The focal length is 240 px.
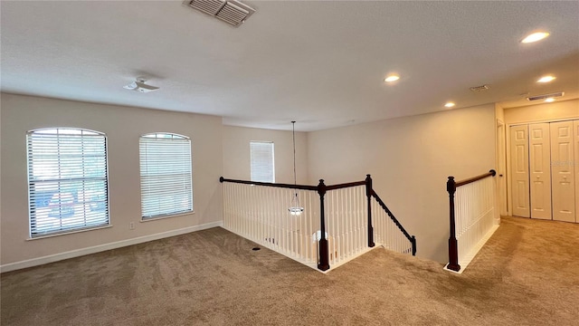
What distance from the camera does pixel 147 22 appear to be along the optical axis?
1.74m

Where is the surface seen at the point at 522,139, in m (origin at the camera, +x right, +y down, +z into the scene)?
(5.00, -0.51, 5.14)

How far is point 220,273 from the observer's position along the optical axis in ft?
10.0

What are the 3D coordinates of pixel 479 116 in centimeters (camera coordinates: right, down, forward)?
(376, -92, 476)

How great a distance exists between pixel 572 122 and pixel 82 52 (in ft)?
25.3

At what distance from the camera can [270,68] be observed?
104 inches

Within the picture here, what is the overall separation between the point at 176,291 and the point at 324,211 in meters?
1.93

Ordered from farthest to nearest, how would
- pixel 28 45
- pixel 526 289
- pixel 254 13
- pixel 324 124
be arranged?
1. pixel 324 124
2. pixel 526 289
3. pixel 28 45
4. pixel 254 13

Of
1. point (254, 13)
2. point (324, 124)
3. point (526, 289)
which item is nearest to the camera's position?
point (254, 13)

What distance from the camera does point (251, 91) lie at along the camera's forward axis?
3453 millimetres

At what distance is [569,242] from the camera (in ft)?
12.2

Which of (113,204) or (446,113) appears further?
(446,113)

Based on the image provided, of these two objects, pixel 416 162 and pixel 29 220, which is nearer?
pixel 29 220

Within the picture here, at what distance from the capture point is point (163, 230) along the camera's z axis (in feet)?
15.1

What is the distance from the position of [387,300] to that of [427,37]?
2457 millimetres

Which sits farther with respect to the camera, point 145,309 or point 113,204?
point 113,204

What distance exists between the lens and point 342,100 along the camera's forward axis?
164 inches

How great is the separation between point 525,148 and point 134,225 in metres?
7.98

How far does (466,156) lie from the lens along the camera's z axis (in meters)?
4.95

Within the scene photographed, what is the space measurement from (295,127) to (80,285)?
5.61 metres

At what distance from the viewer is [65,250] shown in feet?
12.1

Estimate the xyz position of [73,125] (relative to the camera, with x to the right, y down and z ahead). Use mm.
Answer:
(-3367, -586, 3742)

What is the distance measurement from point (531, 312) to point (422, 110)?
3.90 meters
